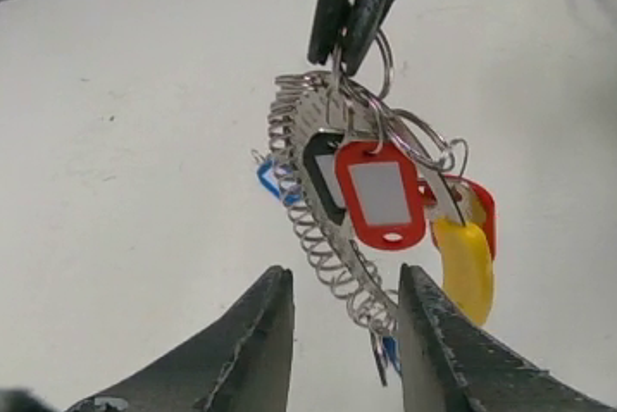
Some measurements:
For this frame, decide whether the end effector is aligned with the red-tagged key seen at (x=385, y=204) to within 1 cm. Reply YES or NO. NO
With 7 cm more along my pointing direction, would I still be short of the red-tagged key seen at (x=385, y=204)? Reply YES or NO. NO
